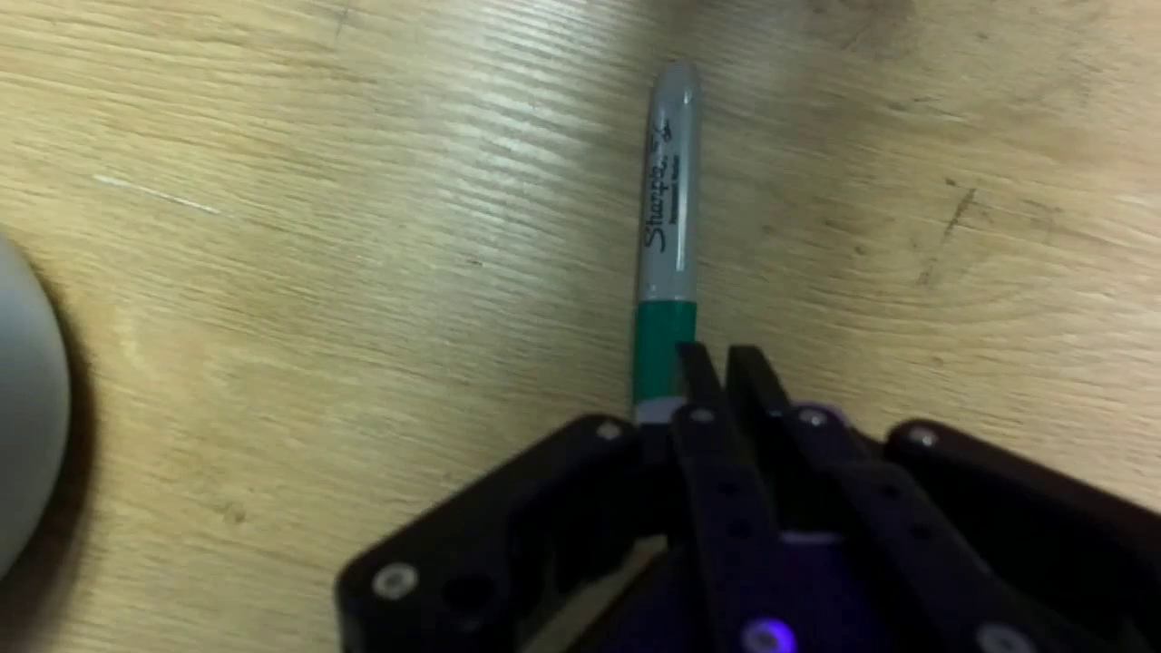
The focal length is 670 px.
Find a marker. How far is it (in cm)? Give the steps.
Pixel: (667, 257)
Endpoints: (640, 240), (694, 243)
Apparent size = √((694 - 640)² + (243 - 240)²) = 54 px
True size ≈ 1.8 cm
Depth = focal length × true size / apparent size = 670 × 1.8 / 54 = 22.3 cm
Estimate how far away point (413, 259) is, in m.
0.233
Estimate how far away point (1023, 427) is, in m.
0.244
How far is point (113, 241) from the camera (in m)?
0.227
